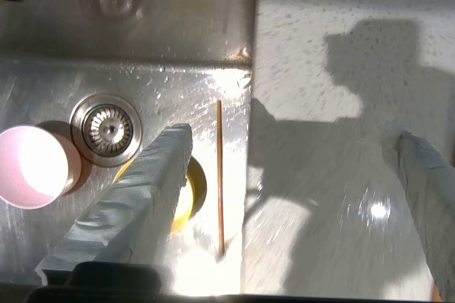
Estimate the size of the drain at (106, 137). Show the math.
Real span ~ 12.1 cm
Edge pixels: (106, 94), (106, 166)
Apparent span = 166 - 94 = 72 px
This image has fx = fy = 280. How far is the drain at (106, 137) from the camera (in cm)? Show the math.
Depth = focal length * real span / apparent span = 280 * 12.1 / 72 = 47.1 cm
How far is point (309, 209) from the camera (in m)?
0.216
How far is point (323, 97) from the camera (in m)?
0.216
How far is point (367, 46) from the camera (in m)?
0.213
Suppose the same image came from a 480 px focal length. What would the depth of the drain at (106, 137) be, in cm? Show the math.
Depth = focal length * real span / apparent span = 480 * 12.1 / 72 = 80.7 cm
